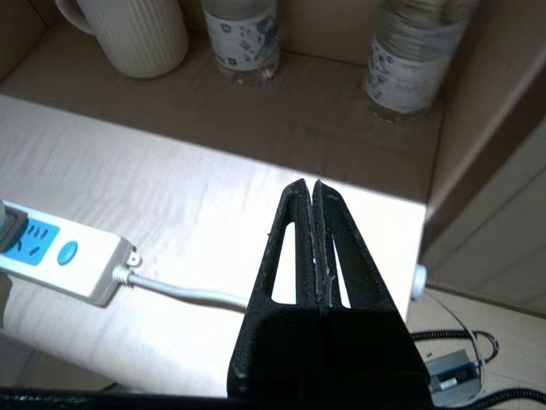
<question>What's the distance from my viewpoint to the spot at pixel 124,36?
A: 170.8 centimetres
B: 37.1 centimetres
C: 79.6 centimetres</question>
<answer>B</answer>
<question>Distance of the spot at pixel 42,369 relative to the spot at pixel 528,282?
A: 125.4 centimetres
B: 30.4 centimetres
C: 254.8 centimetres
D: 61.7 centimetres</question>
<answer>A</answer>
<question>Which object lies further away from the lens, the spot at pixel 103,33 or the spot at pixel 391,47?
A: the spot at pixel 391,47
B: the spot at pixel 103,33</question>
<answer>B</answer>
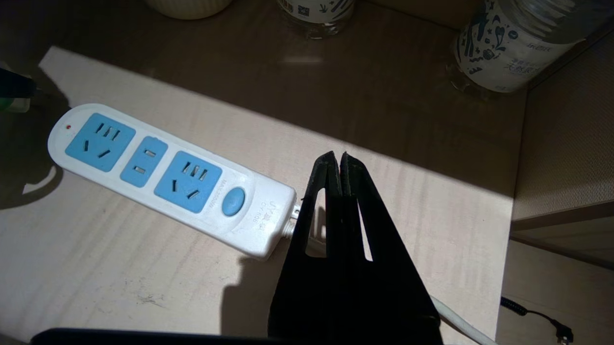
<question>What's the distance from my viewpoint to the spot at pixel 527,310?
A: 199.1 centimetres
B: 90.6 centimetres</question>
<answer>B</answer>
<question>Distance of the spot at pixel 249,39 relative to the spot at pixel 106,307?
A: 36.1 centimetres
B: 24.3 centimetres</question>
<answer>B</answer>
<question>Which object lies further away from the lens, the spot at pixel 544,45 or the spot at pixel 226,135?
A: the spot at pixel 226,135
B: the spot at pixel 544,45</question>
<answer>A</answer>
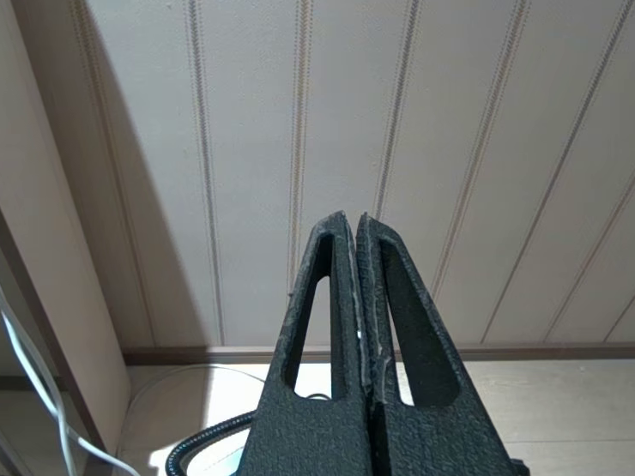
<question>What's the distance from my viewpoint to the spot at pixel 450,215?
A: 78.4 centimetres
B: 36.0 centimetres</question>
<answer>A</answer>
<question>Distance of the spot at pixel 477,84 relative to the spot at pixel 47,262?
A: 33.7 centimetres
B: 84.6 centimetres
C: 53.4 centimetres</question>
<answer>C</answer>
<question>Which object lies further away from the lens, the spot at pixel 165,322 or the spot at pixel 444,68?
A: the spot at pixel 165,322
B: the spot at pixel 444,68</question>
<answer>A</answer>
